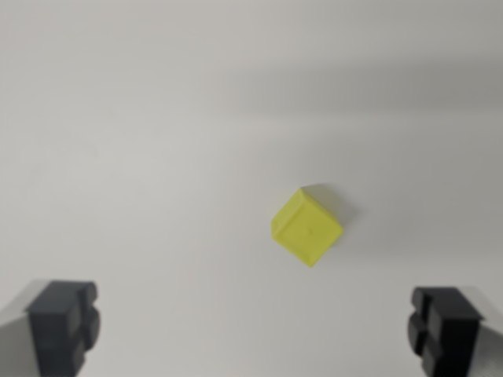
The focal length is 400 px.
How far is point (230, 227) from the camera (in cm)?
46.6
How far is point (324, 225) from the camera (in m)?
0.410
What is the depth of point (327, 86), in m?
0.433
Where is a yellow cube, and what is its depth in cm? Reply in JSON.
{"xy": [302, 227], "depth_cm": 41.1}
